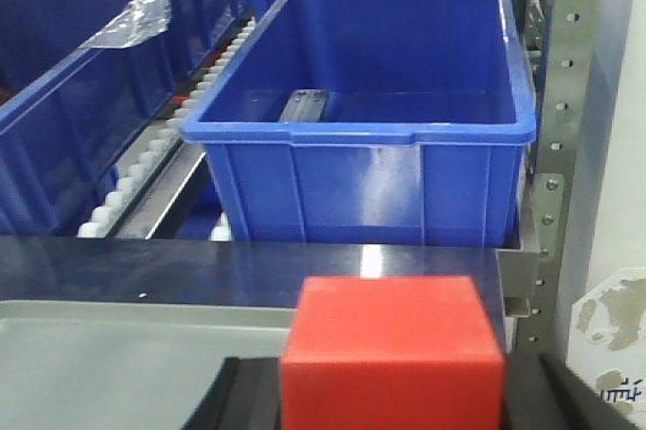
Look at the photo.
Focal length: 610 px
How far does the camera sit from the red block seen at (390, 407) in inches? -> About 3.6 inches.
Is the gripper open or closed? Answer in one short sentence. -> The gripper's fingers can't be seen clearly enough to tell whether it is open or closed.
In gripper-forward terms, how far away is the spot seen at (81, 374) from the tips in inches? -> About 12.0 inches.
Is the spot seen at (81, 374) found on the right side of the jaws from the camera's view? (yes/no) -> No.
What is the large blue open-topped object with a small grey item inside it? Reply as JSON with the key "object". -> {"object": "plastic bin"}
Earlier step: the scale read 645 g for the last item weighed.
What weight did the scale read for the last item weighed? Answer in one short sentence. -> The scale read 645 g.
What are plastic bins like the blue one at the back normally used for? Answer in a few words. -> Storing and carrying items
